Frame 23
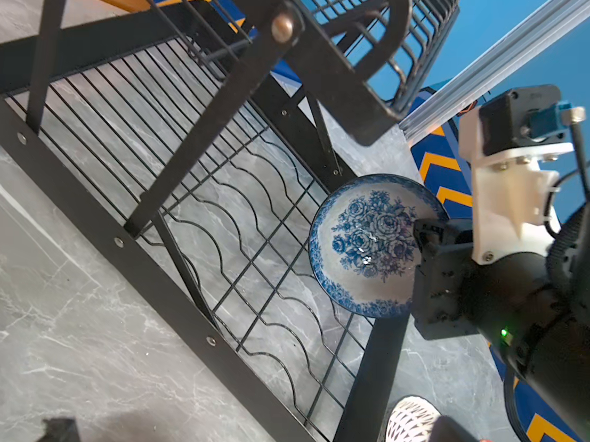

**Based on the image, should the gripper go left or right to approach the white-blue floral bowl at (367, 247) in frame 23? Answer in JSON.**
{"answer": "right"}

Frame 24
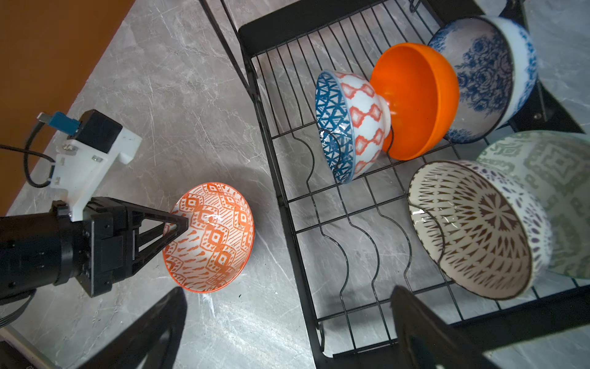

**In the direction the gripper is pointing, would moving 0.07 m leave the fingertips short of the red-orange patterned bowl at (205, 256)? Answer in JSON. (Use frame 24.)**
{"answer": true}

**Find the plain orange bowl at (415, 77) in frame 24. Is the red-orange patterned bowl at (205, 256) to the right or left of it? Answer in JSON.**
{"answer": "left"}

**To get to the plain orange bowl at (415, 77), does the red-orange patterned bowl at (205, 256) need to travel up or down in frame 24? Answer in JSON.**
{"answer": "up"}

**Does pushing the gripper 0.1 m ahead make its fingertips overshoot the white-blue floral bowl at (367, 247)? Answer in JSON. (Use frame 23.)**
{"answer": false}

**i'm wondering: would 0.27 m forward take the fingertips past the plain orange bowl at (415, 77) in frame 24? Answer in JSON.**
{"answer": true}

